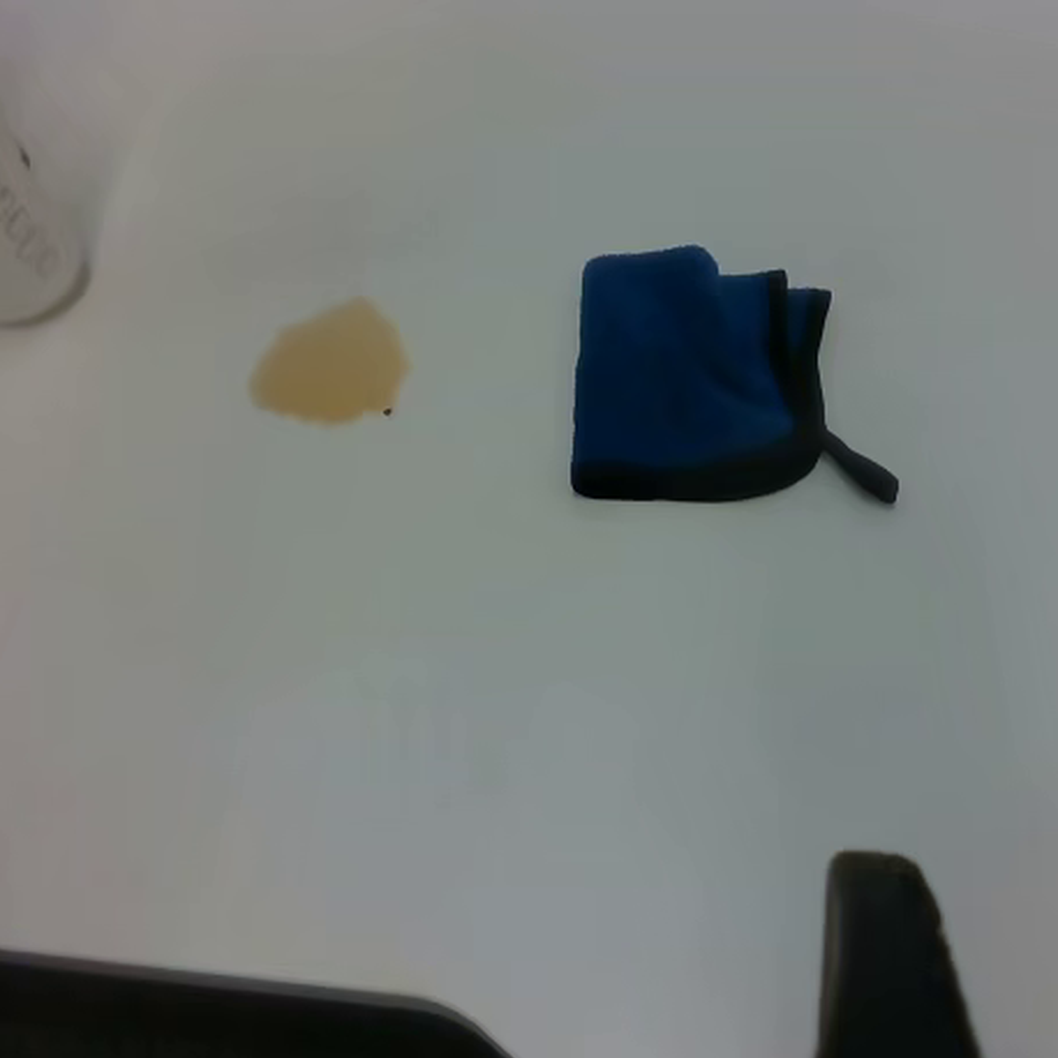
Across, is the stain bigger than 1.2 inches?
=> yes
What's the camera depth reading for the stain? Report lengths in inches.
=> approx. 24.2 inches
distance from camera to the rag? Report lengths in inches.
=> approx. 23.3 inches
